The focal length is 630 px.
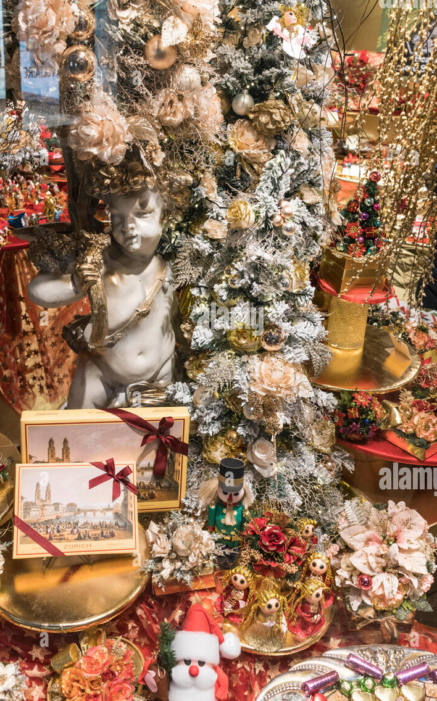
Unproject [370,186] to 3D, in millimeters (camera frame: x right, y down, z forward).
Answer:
(497, -538, 2047)

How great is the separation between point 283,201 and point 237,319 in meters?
0.31

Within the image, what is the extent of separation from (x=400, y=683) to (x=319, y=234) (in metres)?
1.08

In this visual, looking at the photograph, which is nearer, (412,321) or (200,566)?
(200,566)

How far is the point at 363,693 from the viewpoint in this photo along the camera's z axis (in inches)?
53.6

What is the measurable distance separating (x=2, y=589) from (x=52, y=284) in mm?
723

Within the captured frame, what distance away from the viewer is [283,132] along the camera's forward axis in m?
1.53

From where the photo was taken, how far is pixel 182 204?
1.61 metres

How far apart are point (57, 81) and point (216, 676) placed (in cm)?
124

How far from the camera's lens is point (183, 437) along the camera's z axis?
1593 mm

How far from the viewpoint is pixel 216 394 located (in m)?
1.62

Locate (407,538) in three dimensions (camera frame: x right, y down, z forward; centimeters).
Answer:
(47, 46, 154)

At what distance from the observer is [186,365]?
1701 mm

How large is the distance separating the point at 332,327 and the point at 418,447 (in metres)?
0.51

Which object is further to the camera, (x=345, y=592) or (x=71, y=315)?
(x=71, y=315)

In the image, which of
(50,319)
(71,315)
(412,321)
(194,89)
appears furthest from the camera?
(412,321)

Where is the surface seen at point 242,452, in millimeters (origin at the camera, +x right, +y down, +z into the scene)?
(65, 274, 1682)

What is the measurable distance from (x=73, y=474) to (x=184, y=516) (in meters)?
0.33

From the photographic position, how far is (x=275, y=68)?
1.49 meters

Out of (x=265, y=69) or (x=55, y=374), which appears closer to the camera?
(x=265, y=69)

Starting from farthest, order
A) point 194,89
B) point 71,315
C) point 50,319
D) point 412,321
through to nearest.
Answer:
point 412,321 → point 50,319 → point 71,315 → point 194,89

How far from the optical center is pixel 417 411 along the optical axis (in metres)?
2.13

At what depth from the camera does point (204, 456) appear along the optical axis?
5.55 ft
